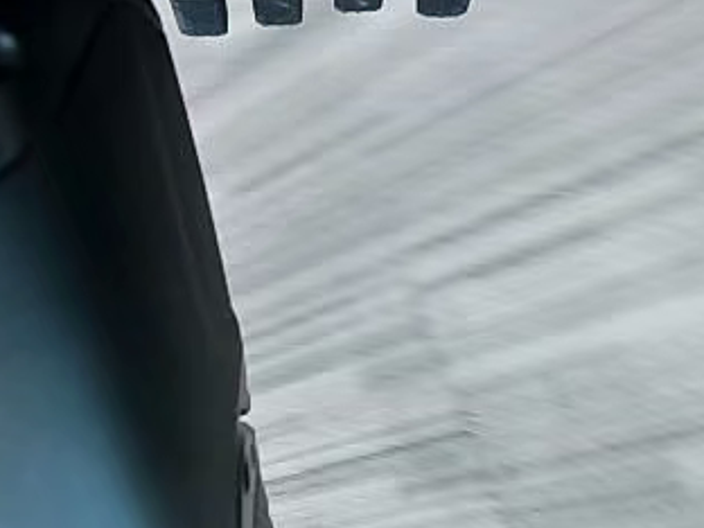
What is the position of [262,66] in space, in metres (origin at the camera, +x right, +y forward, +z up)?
(-0.100, 0.739, 0.221)

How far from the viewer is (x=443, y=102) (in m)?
0.643

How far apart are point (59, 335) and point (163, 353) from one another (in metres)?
0.011

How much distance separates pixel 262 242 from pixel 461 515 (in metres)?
0.329

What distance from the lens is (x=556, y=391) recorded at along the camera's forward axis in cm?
62.0

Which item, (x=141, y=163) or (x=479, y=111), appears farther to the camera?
(x=479, y=111)

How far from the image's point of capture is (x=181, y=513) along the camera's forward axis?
0.245ft

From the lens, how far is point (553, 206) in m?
0.605

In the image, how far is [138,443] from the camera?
67mm

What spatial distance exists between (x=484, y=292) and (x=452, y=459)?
15.8 cm

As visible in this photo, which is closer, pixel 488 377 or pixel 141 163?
pixel 141 163

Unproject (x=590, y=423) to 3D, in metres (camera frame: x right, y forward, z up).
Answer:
(0.200, 0.609, -0.131)

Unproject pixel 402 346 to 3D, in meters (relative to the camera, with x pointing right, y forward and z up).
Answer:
(0.048, 0.682, -0.077)

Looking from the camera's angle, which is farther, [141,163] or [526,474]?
[526,474]

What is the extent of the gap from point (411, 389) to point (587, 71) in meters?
0.336

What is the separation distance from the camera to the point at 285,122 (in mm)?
729

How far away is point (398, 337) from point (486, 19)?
1.035 feet

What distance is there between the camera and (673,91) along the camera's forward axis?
55.1 centimetres

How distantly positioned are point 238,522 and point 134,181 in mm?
47

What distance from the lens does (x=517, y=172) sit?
2.022ft

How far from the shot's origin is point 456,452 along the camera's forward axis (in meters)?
0.666

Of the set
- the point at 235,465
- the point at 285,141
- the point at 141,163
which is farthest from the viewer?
the point at 285,141

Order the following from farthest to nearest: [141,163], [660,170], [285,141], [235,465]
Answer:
[285,141] > [660,170] > [235,465] > [141,163]
